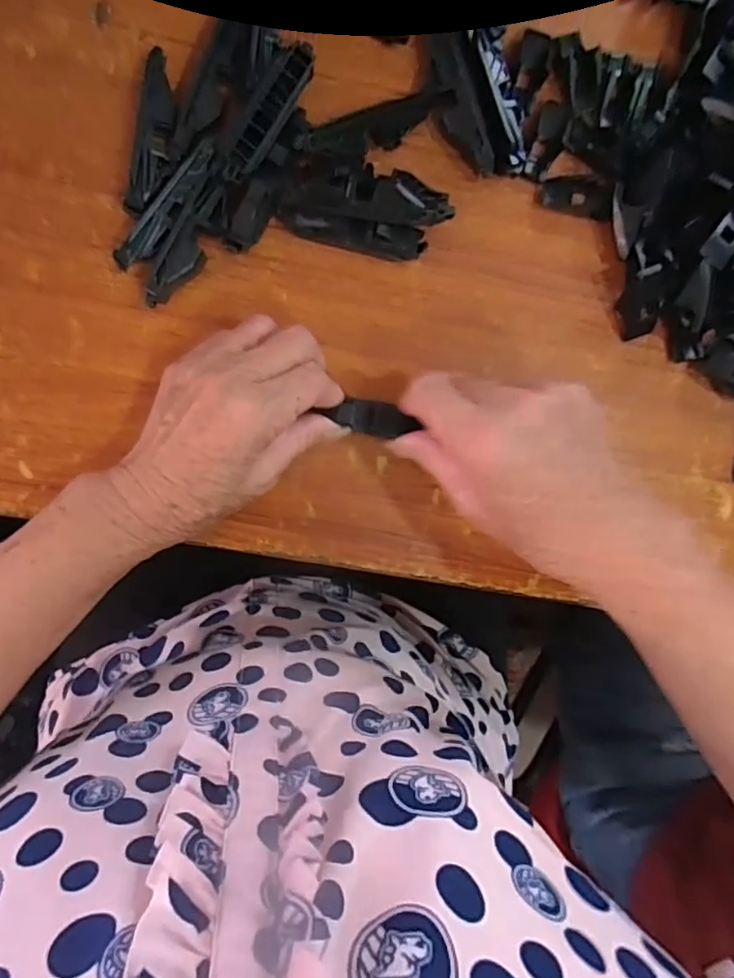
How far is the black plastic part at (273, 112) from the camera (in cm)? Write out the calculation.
Opposite edges: (310, 47), (223, 177)
Real span ~ 7.9 cm
Span in the image = sqrt((310 - 223)**2 + (177 - 47)**2) = 156 px
Focal length ~ 600 px
Distance from the camera = focal length * real span / span in the image = 600 * 7.9 / 156 = 30.4 cm
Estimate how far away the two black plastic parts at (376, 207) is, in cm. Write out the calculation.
Opposite edges: (289, 177), (452, 218)
Real span ~ 8.9 cm
Span in the image = sqrt((452 - 289)**2 + (218 - 177)**2) = 168 px
Distance from the camera = focal length * real span / span in the image = 600 * 8.9 / 168 = 31.8 cm
